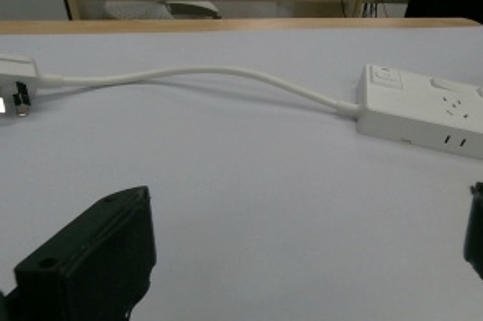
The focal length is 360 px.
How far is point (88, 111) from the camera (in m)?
0.27
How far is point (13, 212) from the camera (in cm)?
19.4
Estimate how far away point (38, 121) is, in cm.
25.5
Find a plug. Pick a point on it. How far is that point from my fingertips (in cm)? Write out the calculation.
Where the fingertips would meet: at (302, 202), depth ≈ 11.4 cm
Plug: at (4, 75), depth ≈ 23.9 cm
Forward = object depth − fingertip depth = 23.9 − 11.4 = 12.5 cm
Right of the fingertips ≈ -19.2 cm
Down from the fingertips ≈ -7.8 cm
Distance = √(forward² + right² + down²) = √(12.5² + (-19.2)² + (-7.8)²) = 24.2 cm
